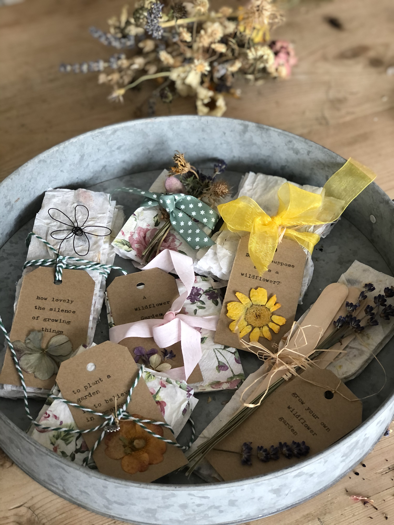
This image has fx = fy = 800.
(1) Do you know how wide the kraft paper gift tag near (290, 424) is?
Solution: Approximately 0.046 m
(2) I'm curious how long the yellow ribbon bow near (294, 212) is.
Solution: Approximately 0.105 m
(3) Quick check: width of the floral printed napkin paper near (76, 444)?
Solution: Approximately 0.075 m
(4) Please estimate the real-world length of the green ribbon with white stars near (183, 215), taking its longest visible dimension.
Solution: Approximately 0.077 m
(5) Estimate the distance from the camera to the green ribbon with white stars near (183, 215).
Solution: Approximately 0.560 m
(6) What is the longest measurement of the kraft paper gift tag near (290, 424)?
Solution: Approximately 0.095 m
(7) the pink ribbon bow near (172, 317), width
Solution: Approximately 0.071 m
